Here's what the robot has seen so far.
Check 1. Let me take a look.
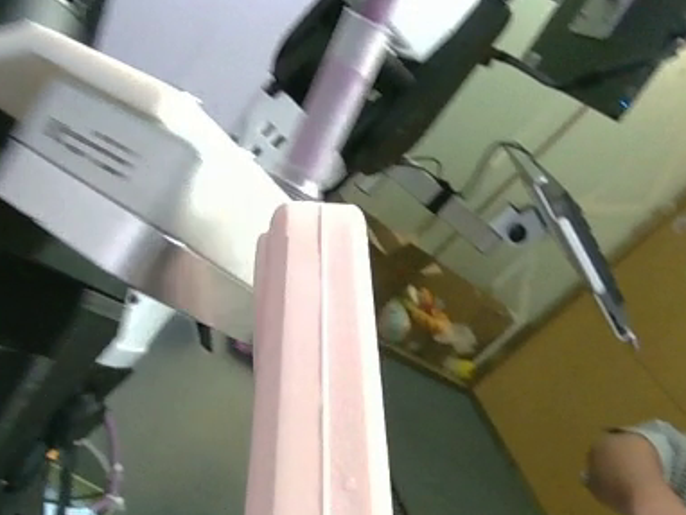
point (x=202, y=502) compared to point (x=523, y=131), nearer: point (x=202, y=502)
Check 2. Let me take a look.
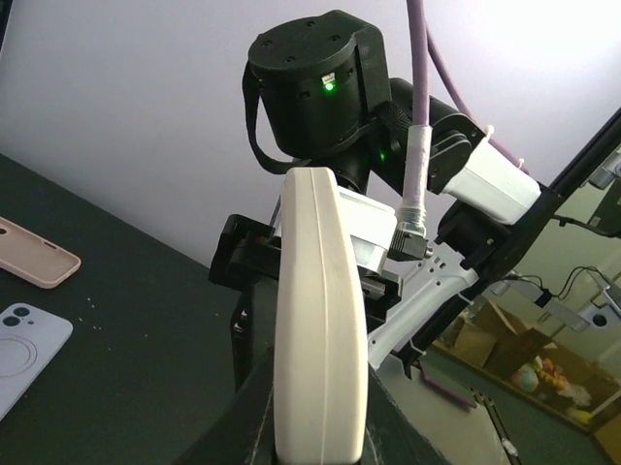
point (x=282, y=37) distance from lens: 0.21 metres
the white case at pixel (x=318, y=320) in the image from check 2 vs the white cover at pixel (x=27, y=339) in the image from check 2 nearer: the white case
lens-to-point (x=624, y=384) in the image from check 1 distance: 3.44 metres
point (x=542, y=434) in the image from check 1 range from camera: 3.61 metres
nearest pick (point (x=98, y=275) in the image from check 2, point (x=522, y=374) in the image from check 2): point (x=98, y=275) in the image from check 2
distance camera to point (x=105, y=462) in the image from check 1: 0.57 metres
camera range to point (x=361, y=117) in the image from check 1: 0.42 metres
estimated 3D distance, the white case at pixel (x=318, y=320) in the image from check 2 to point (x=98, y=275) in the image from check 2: 0.61 metres
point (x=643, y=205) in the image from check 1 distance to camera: 3.66 metres
